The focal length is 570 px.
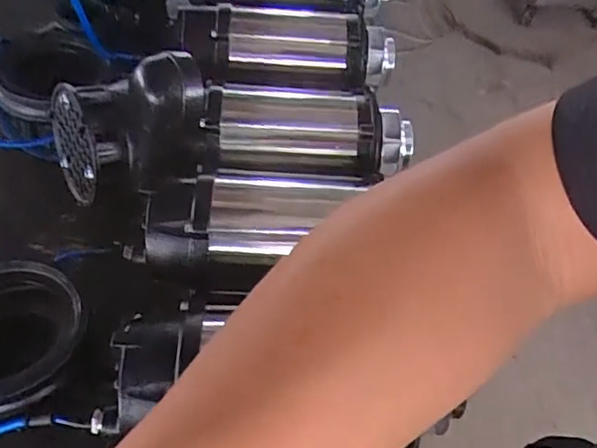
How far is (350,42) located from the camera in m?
0.801

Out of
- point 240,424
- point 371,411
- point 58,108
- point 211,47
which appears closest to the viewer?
point 240,424

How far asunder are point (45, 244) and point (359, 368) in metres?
0.587

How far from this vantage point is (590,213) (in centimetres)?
22.5

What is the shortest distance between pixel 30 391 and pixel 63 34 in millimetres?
546

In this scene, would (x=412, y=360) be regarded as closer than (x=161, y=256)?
Yes

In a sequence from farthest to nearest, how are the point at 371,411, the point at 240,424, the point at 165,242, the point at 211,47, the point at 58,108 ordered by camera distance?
the point at 211,47
the point at 58,108
the point at 165,242
the point at 371,411
the point at 240,424

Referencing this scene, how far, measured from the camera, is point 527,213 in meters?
0.226

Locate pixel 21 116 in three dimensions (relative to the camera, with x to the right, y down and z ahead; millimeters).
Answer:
(-346, -134, 724)

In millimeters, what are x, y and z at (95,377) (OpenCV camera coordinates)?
(-208, 157, 583)

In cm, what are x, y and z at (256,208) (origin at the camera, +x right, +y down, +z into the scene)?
(-4.4, -1.6, 60.8)

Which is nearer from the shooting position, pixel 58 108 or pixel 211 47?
pixel 58 108

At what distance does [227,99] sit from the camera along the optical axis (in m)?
0.701

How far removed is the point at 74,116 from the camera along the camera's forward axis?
637 mm

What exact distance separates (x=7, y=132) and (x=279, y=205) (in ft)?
1.379

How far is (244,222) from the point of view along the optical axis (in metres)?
0.597

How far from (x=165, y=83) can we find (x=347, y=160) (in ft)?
0.764

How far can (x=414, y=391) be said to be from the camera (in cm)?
20.4

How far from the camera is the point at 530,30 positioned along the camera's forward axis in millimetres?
2481

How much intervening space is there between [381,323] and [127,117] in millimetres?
467

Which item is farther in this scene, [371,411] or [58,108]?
[58,108]

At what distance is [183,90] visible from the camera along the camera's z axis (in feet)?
1.899
